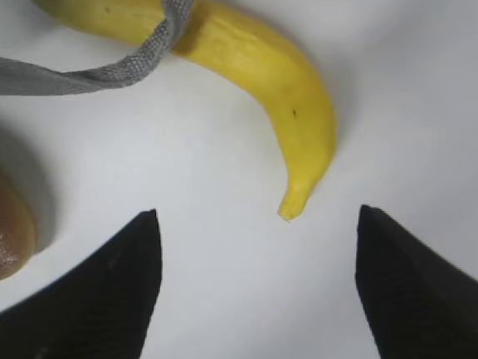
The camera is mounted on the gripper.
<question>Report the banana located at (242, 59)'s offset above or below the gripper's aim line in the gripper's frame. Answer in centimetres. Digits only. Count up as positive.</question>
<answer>2.8</answer>
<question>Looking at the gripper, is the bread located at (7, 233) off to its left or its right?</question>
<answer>left</answer>
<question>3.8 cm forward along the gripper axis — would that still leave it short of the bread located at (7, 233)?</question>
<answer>yes</answer>
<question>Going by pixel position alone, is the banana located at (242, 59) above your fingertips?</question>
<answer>yes</answer>
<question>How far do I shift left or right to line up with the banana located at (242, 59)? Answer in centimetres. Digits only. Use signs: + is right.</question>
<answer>-0.6</answer>
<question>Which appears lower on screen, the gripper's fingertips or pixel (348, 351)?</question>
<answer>pixel (348, 351)</answer>
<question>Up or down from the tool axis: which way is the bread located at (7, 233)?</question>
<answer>down</answer>
